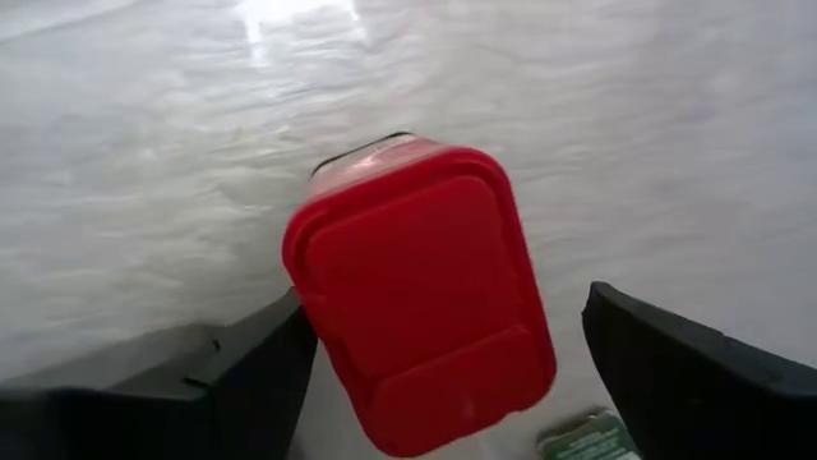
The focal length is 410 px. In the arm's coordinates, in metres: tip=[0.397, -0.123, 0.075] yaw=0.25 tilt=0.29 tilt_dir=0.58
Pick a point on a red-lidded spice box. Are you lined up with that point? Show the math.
Red-lidded spice box: pixel (421, 300)
Where the gripper would land: (450, 306)
Offset right in the image ≈ -0.014 m
Offset up in the image ≈ 0.012 m
Image right, in the arm's axes = (cos(yaw), sin(yaw)) = (cos(0.25), sin(0.25)) = (0.969, 0.247)
Image up, in the arm's axes = (-sin(yaw), cos(yaw)) = (-0.247, 0.969)
Move = offset right × image right + offset up × image up = -0.014 × (0.969, 0.247) + 0.012 × (-0.247, 0.969) = (-0.017, 0.008) m
Target = tip + move = (0.397, -0.123) + (-0.017, 0.008) = (0.380, -0.115) m
Distance to move = √((-0.017)² + 0.008²) = 0.019 m
Lined up (within 0.02 m)? 0.019 < 0.02, so yes
